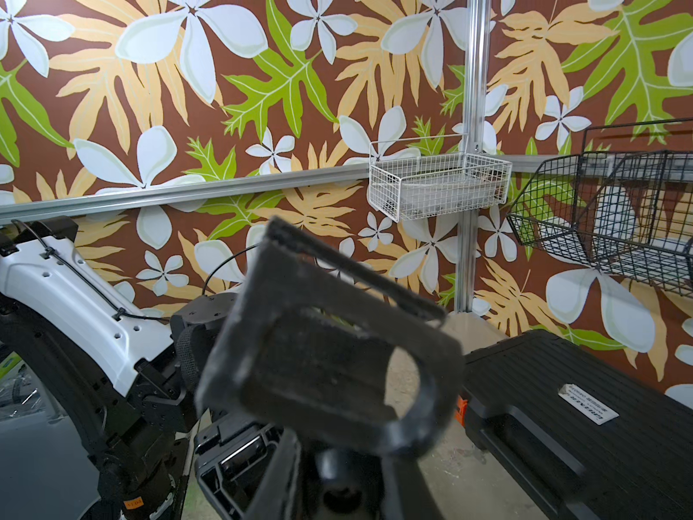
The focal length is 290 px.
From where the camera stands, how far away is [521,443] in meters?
0.438

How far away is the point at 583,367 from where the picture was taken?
20.35 inches

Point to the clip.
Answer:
(327, 360)

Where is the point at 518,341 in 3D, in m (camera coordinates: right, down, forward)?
(0.339, 0.149, 0.590)

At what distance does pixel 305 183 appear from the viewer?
25.06 inches

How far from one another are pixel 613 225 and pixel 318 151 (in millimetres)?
552

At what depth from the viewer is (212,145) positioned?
58.1 cm

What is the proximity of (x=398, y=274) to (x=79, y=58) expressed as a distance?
776 mm

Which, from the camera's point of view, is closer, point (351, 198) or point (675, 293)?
point (675, 293)

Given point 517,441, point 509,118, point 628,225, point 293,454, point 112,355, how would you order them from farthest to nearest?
point 509,118 → point 628,225 → point 517,441 → point 112,355 → point 293,454

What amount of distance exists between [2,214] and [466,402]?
862mm

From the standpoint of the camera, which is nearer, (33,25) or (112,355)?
(112,355)

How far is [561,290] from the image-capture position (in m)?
0.612

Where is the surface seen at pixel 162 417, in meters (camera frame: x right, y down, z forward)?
(-0.187, 0.149, 0.288)

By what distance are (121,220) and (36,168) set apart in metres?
0.149

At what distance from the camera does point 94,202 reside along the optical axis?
535 mm

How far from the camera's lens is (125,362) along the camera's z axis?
0.286 metres

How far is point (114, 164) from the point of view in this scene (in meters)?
0.539
